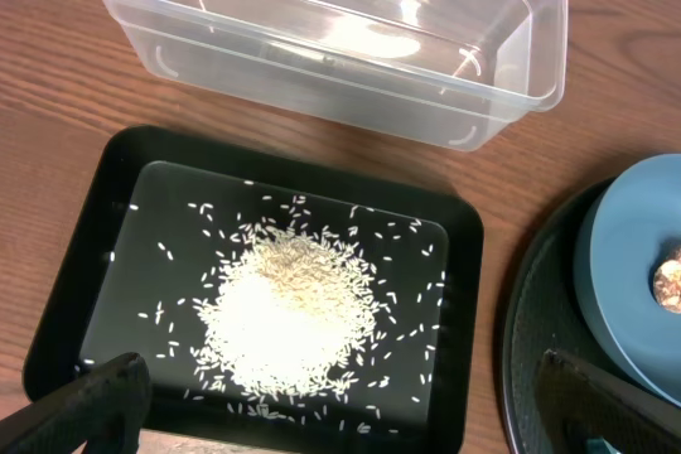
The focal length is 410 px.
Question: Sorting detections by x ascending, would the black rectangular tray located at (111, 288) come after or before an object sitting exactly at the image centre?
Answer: before

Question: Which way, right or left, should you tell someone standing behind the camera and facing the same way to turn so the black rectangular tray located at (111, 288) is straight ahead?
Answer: left

